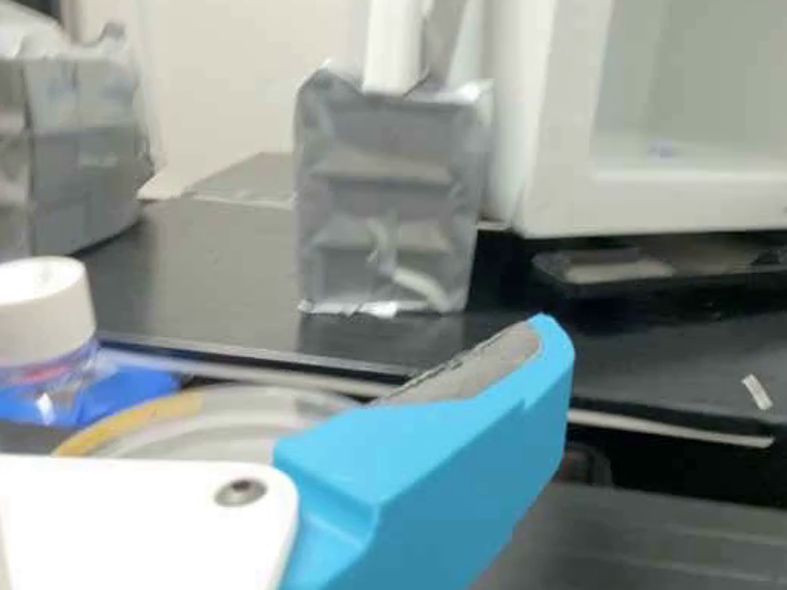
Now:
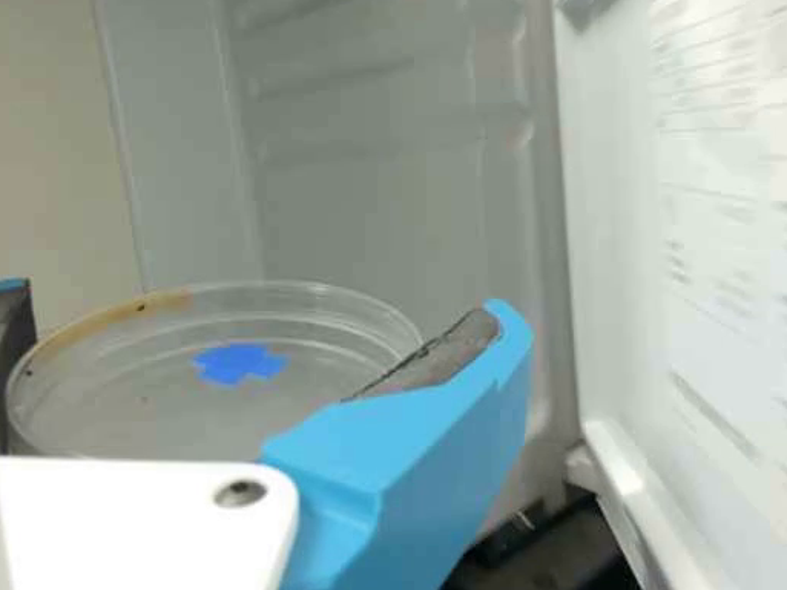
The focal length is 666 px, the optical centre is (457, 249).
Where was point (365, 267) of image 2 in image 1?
[764, 66]
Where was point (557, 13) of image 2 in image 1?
out of view
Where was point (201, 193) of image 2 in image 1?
[639, 0]
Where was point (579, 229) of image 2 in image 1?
out of view
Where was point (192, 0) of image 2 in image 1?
out of view
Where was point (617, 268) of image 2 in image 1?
out of view
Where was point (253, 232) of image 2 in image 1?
[659, 39]
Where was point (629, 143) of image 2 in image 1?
out of view
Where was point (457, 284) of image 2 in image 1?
out of view
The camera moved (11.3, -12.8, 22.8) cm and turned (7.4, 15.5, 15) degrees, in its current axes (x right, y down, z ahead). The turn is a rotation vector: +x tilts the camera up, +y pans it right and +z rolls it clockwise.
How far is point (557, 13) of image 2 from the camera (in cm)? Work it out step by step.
In image 1: out of view, so can't triangulate
Depth: about 27.8 cm
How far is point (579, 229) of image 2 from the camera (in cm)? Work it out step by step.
In image 1: out of view, so can't triangulate
Depth: about 29.3 cm
